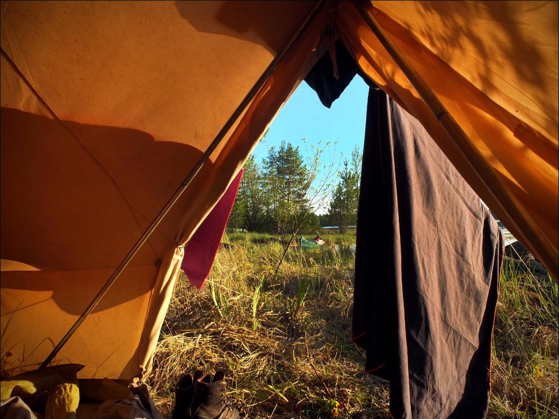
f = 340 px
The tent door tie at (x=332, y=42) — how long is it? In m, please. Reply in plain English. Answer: That's around 0.26 metres.
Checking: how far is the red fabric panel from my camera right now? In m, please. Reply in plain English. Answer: It's about 1.83 metres away.
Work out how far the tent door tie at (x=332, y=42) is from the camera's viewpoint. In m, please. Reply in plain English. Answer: The camera is 1.30 metres from the tent door tie at (x=332, y=42).
